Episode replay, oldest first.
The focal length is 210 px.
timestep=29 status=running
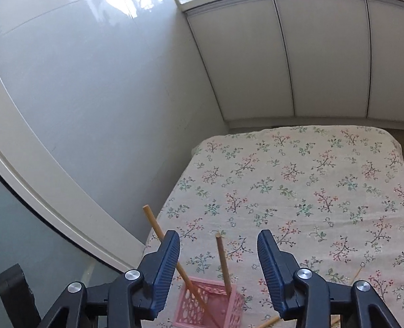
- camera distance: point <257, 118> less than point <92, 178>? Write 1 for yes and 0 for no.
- 0
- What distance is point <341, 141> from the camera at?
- 0.446 m
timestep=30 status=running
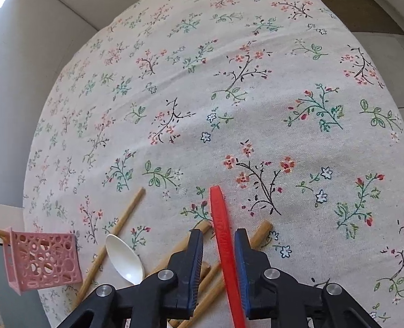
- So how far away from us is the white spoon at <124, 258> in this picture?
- 0.175 m
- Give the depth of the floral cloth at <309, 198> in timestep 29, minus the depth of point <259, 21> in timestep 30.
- 0.194 m
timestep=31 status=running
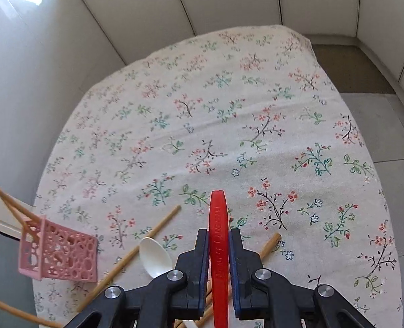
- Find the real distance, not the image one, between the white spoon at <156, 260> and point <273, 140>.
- 0.206 m
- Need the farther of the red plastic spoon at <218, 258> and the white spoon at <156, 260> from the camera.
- the white spoon
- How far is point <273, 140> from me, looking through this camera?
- 0.249 m
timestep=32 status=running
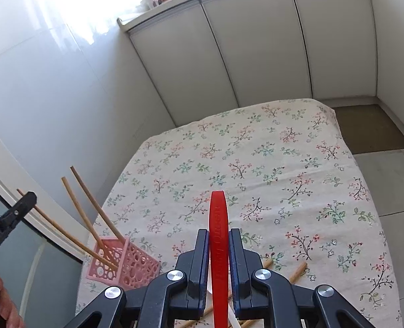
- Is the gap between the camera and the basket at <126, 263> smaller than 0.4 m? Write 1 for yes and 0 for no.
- 1
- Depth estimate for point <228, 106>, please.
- 1.092 m
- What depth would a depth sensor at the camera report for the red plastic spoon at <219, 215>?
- 0.123 m
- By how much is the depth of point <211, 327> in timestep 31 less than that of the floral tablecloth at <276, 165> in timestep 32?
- 0.244 m
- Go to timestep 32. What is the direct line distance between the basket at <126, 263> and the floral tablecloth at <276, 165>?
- 0.338 m
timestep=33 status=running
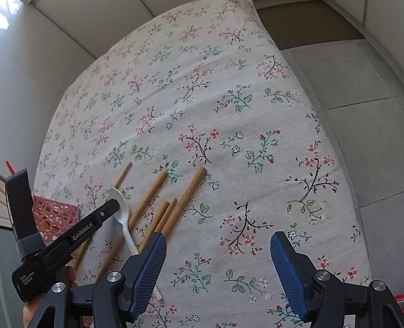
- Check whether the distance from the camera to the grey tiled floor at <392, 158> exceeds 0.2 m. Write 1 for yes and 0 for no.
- 1
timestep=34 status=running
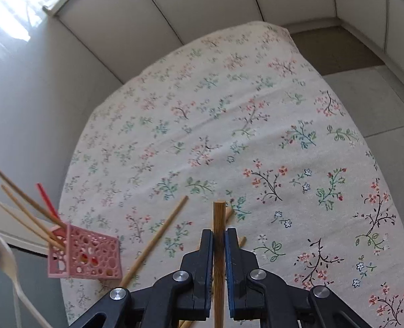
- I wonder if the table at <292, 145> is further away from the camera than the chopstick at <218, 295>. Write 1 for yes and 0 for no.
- 1
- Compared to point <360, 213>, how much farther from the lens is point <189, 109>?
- 0.201 m
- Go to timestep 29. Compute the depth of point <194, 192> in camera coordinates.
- 0.507 m
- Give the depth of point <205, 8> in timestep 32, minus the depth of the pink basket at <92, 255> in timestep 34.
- 0.493 m
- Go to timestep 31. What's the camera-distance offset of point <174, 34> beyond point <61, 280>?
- 0.574 m
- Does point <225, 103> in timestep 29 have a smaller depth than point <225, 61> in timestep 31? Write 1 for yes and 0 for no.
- 0
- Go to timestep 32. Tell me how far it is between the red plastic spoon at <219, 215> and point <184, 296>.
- 0.061 m
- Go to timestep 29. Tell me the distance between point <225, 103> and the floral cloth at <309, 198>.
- 0.814 m
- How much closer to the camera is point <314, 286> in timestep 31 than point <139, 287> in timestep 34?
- 0.095 m
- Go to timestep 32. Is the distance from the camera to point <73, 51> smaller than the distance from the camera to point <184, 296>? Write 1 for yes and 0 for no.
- 0
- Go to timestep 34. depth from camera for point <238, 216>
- 0.235 m
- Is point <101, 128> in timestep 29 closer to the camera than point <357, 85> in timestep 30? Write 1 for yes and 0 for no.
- 0
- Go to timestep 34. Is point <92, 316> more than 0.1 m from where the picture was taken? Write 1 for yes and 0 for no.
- 0
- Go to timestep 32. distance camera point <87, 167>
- 0.626 m
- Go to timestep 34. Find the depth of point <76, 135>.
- 0.686 m
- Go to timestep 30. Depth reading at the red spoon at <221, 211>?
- 0.149 m
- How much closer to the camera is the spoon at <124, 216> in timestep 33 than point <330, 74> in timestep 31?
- 0.426 m
